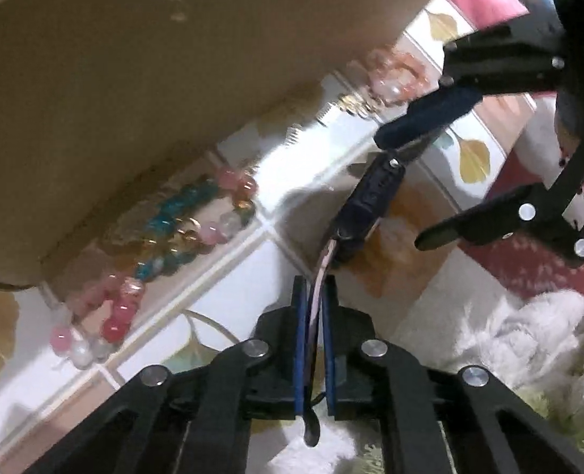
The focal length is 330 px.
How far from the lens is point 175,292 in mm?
137

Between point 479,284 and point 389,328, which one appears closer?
point 389,328

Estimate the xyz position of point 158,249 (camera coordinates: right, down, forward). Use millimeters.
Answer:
(-60, 6, 138)

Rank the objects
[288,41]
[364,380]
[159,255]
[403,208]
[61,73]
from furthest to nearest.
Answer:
[403,208]
[159,255]
[288,41]
[364,380]
[61,73]

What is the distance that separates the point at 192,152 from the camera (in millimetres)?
149

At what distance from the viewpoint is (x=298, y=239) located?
164mm

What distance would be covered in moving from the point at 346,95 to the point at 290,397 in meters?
0.18

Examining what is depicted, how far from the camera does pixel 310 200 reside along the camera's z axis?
6.71 inches

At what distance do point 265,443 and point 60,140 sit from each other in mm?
147

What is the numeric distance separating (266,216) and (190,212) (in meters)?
0.04

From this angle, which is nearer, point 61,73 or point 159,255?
point 61,73

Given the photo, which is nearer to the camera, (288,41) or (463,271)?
(288,41)

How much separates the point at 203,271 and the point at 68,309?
68mm

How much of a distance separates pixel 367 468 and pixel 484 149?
0.25m

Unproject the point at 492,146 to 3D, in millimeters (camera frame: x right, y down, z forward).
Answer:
(176, -77, 240)

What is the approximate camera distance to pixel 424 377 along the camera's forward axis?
0.07 m

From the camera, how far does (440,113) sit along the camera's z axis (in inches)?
5.85

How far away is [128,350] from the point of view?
4.95 inches

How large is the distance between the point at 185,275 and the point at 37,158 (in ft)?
0.28

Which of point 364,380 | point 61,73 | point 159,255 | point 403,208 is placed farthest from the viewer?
point 403,208

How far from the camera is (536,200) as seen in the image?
99mm

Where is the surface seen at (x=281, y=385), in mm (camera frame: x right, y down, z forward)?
(-3, 35, 72)

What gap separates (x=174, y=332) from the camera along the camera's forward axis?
0.13 m
